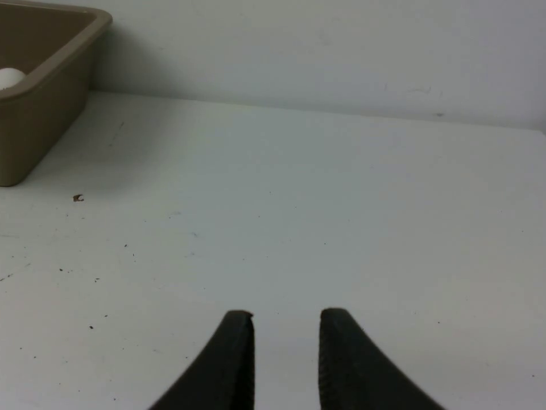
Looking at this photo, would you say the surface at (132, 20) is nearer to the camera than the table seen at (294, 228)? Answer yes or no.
No.
